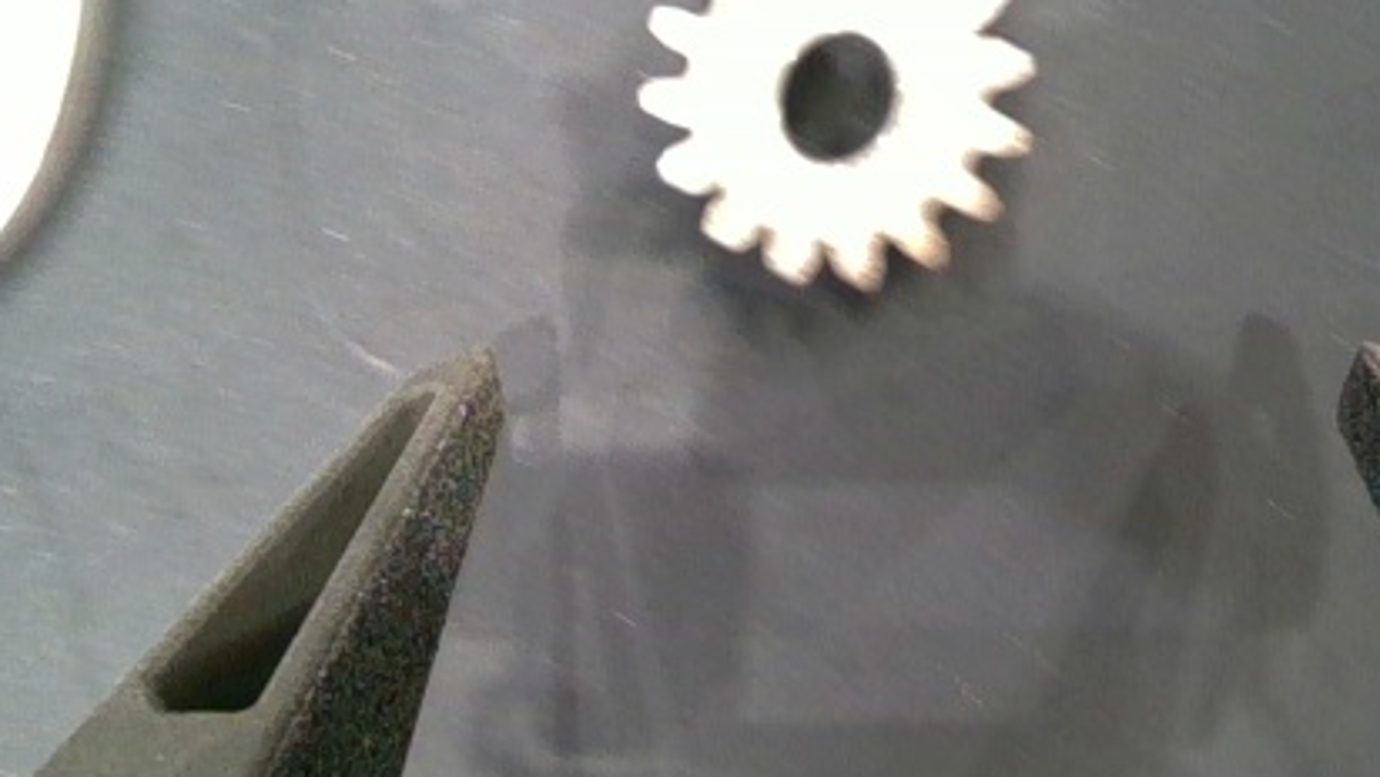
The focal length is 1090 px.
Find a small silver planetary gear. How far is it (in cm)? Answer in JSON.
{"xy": [849, 72], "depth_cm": 14.4}
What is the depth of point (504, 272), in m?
0.152
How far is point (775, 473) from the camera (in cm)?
16.0
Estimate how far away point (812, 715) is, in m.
0.171
